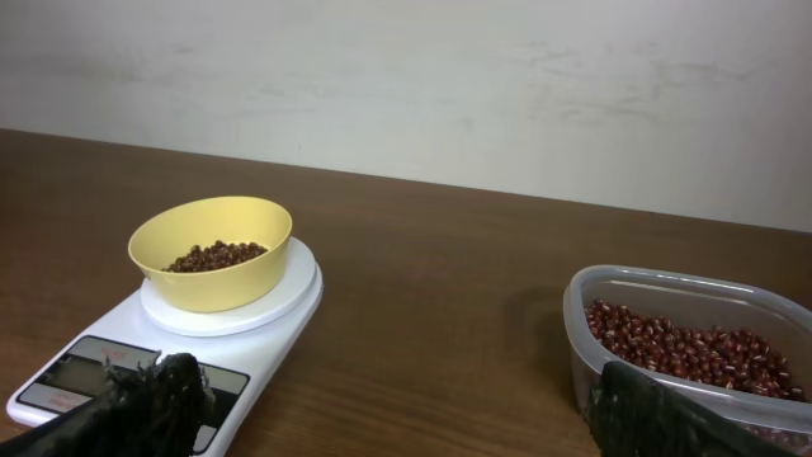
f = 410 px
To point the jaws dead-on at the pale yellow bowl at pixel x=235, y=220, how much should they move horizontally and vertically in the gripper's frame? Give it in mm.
left 155 mm; down 79 mm

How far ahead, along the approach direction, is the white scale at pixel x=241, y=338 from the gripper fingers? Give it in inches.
6.8 in

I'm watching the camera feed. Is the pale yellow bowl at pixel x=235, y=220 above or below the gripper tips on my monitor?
above

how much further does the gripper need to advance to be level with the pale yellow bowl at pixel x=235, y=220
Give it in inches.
10.8 in

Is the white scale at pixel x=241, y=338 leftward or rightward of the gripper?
left

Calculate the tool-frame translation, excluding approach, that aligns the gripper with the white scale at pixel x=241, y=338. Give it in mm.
left 121 mm; down 131 mm

